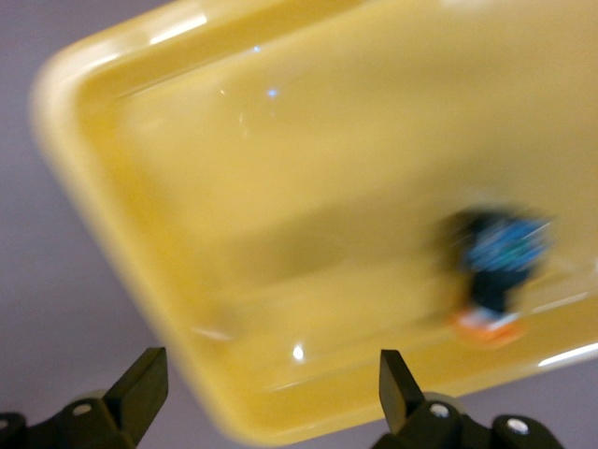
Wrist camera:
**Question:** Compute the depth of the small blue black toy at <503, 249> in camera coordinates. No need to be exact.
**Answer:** The depth is 8 inches.

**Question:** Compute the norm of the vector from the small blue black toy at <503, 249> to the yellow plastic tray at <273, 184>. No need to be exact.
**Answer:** The distance is about 5 inches.

